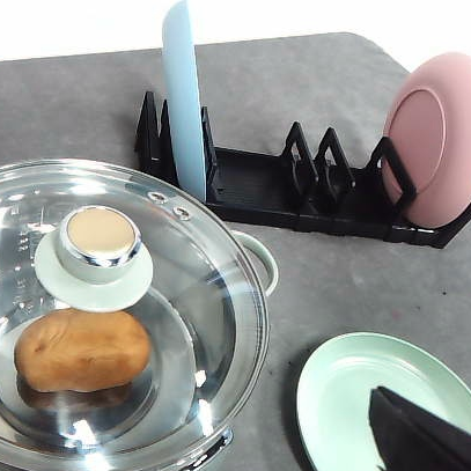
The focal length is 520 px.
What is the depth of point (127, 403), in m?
0.414
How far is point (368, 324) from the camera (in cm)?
57.7
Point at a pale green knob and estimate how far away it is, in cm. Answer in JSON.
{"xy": [98, 236], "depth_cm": 29.7}
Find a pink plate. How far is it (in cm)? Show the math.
Location: (434, 133)
Endpoints: (426, 62), (461, 210)
Apparent size = √((461 − 426)² + (210 − 62)²) = 152 px
Physical size ≈ 17.6 cm
Distance from the camera = focal length × physical size ÷ apparent size = 520 × 17.6 ÷ 152 = 60.2 cm
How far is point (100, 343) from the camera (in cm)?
36.3
